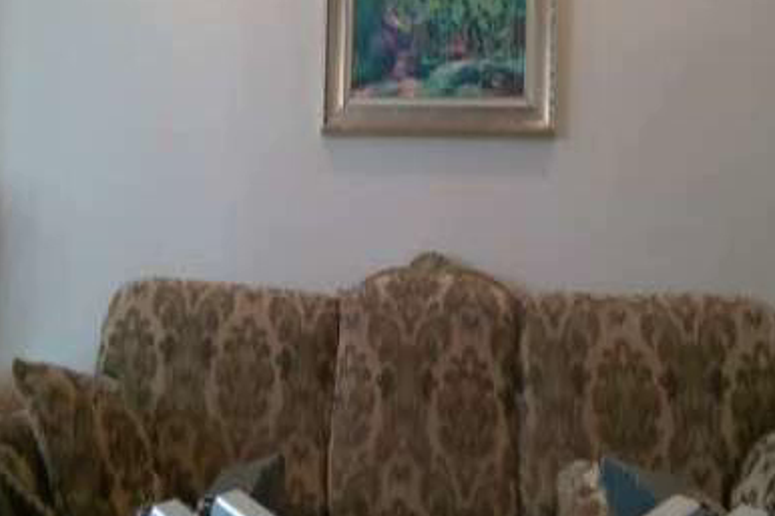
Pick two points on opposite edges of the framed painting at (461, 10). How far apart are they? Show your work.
True span ≈ 78.0 cm
Edge pixels: (328, 10), (553, 10)
Apparent span = 553 - 328 = 225 px
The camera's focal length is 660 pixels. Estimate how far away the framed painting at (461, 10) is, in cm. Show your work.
Depth = focal length · true span / apparent span = 660 · 78.0 / 225 = 228.8 cm
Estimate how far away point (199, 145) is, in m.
2.350
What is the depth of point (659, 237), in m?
2.164
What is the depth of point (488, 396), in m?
1.860
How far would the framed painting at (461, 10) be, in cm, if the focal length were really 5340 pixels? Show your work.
Depth = focal length · true span / apparent span = 5340 · 78.0 / 225 = 1851.2 cm
